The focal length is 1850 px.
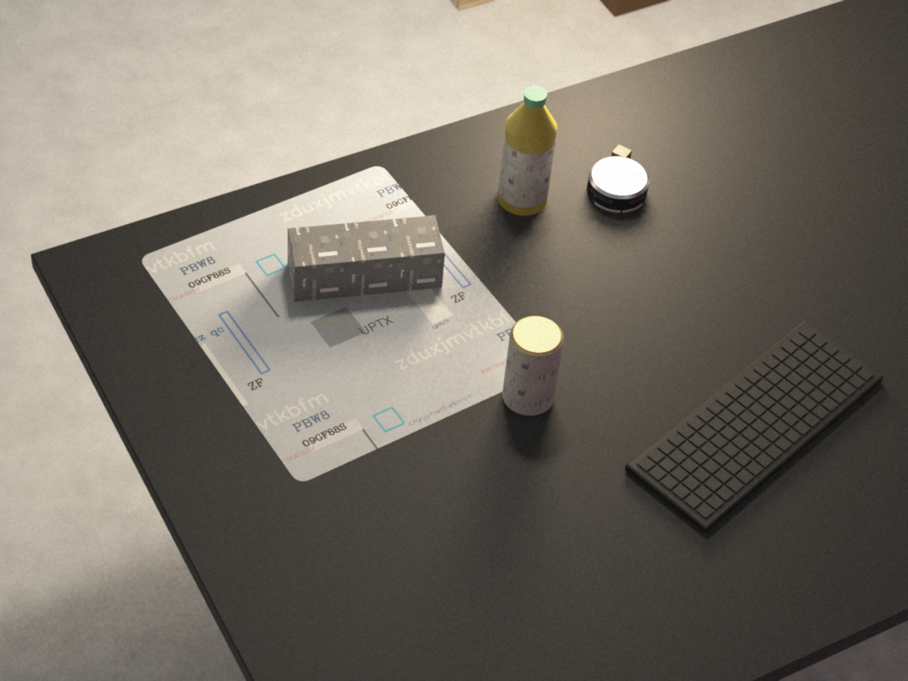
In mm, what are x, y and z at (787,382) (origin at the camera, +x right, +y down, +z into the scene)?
(427, 54, 2376)

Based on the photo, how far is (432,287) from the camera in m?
2.465

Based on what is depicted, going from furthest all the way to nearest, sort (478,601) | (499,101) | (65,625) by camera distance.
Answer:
(499,101) → (65,625) → (478,601)

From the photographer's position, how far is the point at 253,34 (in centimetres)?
371.6

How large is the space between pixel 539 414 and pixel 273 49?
1585mm

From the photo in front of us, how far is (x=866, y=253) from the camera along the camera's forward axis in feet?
8.413

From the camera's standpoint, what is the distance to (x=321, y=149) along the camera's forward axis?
11.509 ft

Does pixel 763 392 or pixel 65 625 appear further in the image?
pixel 65 625

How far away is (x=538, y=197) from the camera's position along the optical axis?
2.552m

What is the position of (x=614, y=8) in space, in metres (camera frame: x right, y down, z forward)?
(0.329, -0.682, 3.810)

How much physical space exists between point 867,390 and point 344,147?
4.656 ft

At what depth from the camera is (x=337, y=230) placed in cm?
243.5

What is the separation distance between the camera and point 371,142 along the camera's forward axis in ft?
11.578

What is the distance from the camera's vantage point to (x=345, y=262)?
239.8 cm

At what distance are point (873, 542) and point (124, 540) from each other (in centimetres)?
121.5

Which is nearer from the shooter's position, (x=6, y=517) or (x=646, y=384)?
(x=646, y=384)

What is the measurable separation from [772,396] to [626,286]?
0.862 feet
